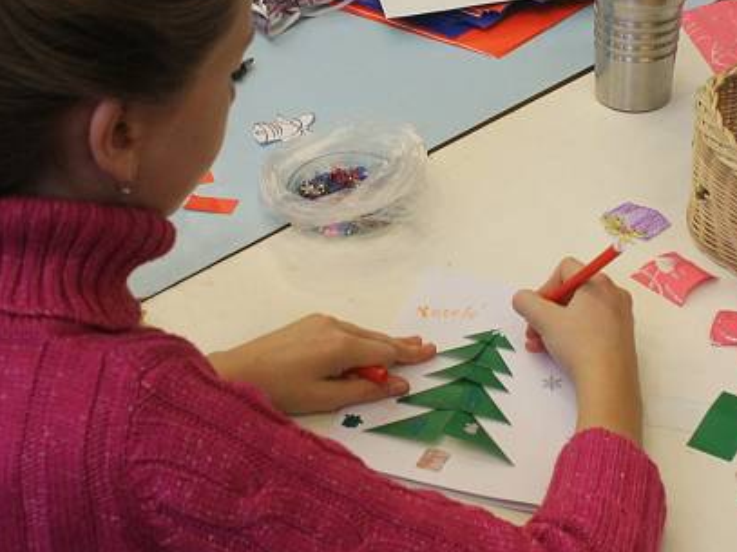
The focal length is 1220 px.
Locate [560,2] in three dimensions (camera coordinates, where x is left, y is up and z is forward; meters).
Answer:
(-0.22, 0.31, 1.37)

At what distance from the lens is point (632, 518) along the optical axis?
75cm

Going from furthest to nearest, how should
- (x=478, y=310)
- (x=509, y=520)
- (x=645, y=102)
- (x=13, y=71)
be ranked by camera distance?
1. (x=645, y=102)
2. (x=478, y=310)
3. (x=509, y=520)
4. (x=13, y=71)

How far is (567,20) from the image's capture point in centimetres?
135

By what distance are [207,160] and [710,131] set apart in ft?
1.33

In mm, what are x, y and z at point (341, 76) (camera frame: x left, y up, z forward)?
(29, 211, 1283)

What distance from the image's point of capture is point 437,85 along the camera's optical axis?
4.13ft

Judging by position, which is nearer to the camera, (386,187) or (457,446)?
(457,446)

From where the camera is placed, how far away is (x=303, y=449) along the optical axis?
0.71m

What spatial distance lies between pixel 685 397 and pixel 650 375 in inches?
1.3

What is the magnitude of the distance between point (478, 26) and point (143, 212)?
690 mm

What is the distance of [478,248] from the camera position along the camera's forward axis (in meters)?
1.04

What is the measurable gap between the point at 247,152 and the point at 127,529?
565 mm

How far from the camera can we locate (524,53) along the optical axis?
130cm

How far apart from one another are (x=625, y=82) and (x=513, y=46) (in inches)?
6.9

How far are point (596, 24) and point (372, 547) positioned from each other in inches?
26.3

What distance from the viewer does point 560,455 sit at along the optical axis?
815 mm

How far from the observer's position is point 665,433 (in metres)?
0.85

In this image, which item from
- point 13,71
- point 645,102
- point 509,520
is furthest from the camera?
point 645,102

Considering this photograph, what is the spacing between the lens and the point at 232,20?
75 centimetres

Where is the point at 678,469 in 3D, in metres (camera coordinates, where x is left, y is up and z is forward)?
(-0.21, -0.13, 0.82)

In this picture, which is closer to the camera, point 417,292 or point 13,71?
point 13,71

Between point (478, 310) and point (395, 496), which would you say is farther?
point (478, 310)
